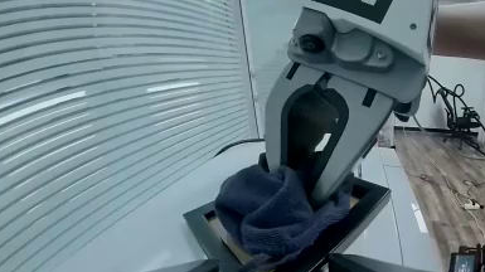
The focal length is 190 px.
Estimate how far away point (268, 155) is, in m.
0.161
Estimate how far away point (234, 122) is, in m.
0.702
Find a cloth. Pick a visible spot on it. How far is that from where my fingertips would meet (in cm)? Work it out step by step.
Where the fingertips would meet: at (282, 245), depth ~ 11.0 cm
Cloth: at (270, 208), depth ~ 11.7 cm
Ahead = object depth - fingertip depth = 11.7 - 11.0 = 0.7 cm
Right of the fingertips ~ -0.7 cm
Down from the fingertips ~ -2.2 cm
Straight-line distance = sqrt(ahead**2 + right**2 + down**2) = sqrt(0.7**2 + (-0.7)**2 + (-2.2)**2) = 2.4 cm
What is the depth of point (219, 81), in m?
0.613
